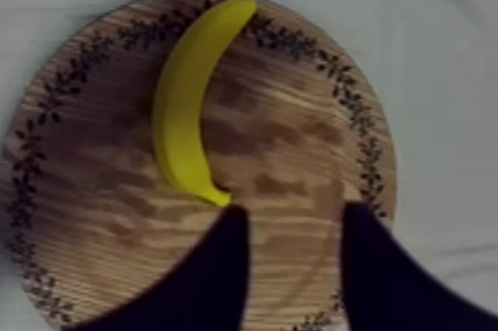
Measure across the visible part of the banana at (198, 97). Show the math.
True size ≈ 12.4 cm
Opposite edges: (186, 190), (211, 6)
Apparent size = √((211 - 186)² + (190 - 6)²) = 186 px
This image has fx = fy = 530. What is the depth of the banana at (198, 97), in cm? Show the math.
Depth = focal length × true size / apparent size = 530 × 12.4 / 186 = 35.3 cm
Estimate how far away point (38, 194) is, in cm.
32.0
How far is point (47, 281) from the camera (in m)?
0.322
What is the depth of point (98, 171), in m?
0.341
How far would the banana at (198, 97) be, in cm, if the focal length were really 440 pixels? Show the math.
Depth = focal length × true size / apparent size = 440 × 12.4 / 186 = 29.3 cm
